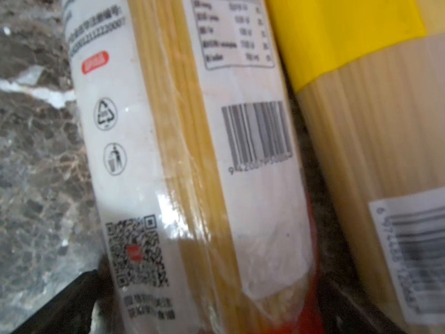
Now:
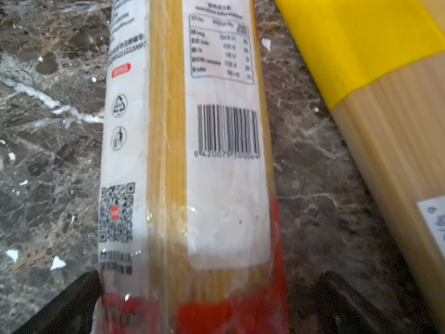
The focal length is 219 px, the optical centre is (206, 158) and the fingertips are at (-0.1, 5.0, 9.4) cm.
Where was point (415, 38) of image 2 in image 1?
[391, 19]
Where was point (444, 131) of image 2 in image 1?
[403, 130]
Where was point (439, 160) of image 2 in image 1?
[395, 159]
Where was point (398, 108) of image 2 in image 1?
[363, 100]
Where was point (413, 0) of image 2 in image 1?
out of view
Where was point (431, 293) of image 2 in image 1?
[368, 282]
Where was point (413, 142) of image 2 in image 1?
[373, 140]
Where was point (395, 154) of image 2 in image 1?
[355, 151]
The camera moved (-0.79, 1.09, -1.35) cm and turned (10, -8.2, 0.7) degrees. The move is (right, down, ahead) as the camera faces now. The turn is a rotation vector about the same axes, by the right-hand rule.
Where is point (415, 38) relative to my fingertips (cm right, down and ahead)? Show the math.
In image 1: (391, 19)
Lens distortion: small, but non-square pixels can throw off triangulation
Depth by eye ≈ 8.6 cm
Right of the camera ≈ 8.2 cm
Down from the camera ≈ -4.4 cm
Offset = (right, down, depth) − fingertips = (8.2, -4.4, 8.6) − (-0.1, 5.0, 9.4) = (8.3, -9.4, -0.8) cm
Is that point where the fingertips would close? no
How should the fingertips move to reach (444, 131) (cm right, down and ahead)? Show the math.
In image 1: (403, 130)
Lens distortion: small
Corrected for the turn = (403, 130) rotated by (-10, 8.2, -0.7) degrees = (466, 164)
Shift in y = 164 − 131 = 33 px
Pixels from centre = 164 − 158 = 6 px
Depth = (focal length × move down − pixels from centre × move ahead) / shift = (219 × 1.09 − 6 × (-1.35)) / 33 = (238.71 − (-8.1)) / 33 = 246.81 / 33 = 7.5 cm
Right of the camera = (x − centre x) × depth / focal length = (444 − 206) × 7.5 / 219 = 8.2 cm
Down from the camera = (y − centre y) × depth / focal length = (131 − 158) × 7.5 / 219 = -0.9 cm
Offset = (right, down, depth) − fingertips = (8.2, -0.9, 7.5) − (-0.1, 5.0, 9.4) = (8.3, -5.9, -1.9) cm
Is that point where the fingertips would close? no
